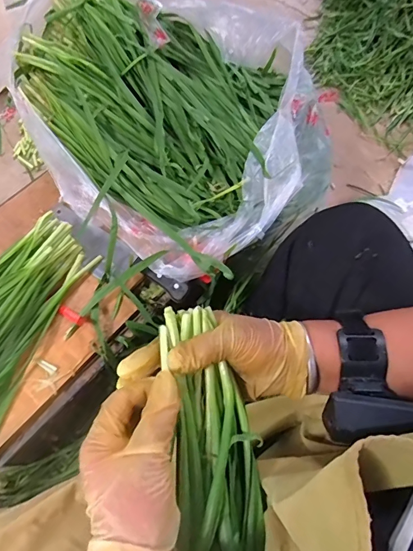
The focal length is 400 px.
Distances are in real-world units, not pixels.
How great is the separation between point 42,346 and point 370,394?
447mm

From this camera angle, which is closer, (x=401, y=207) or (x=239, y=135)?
(x=239, y=135)

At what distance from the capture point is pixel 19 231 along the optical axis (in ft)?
2.134

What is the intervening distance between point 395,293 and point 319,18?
4.540ft

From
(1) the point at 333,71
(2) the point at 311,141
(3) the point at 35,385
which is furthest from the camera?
(1) the point at 333,71

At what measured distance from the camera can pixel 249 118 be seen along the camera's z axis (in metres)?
0.709

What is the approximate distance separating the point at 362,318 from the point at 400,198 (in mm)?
842

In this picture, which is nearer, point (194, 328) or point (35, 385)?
point (194, 328)

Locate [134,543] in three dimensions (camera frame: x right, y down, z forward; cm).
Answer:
(-4.5, 16.4, 24.9)

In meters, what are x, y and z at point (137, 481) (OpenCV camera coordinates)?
(-0.046, 0.135, 0.265)

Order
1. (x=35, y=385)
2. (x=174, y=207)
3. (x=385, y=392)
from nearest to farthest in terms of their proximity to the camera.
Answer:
(x=385, y=392), (x=35, y=385), (x=174, y=207)

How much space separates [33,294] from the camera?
1.888ft

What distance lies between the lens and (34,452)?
2.157 feet

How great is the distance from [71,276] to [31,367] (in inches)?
5.57

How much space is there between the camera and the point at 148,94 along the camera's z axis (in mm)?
664

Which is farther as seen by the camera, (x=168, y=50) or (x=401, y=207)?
(x=401, y=207)

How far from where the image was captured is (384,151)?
3.753ft

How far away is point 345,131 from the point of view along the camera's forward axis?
114.3 cm

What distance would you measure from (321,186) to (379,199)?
16.58 inches

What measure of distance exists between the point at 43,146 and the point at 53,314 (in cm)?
26.7

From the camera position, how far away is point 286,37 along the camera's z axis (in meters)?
0.624

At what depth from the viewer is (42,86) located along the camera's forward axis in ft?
2.191

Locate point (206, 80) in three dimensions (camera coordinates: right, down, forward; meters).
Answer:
(0.000, -0.351, 0.701)
